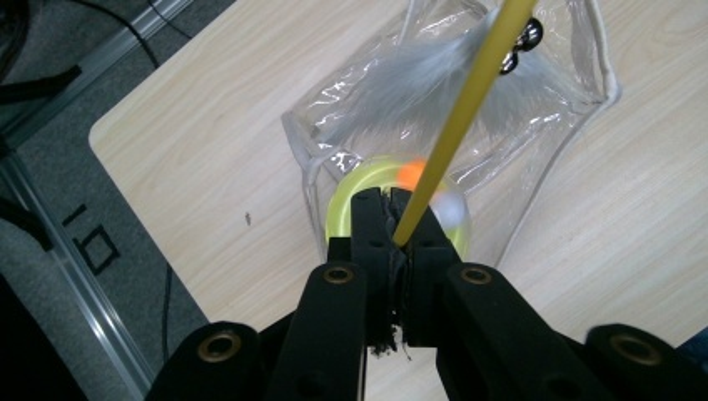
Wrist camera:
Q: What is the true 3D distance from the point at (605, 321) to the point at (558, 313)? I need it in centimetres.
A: The distance is about 4.7cm.
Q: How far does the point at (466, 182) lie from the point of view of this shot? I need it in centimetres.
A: It's 39.5cm away.
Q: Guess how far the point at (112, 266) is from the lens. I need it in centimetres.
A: Around 112.8cm.
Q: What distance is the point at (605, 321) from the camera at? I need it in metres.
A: 0.375m from the camera.
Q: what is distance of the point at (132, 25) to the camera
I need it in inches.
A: Estimated at 45.5in.
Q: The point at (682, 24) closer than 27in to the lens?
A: yep
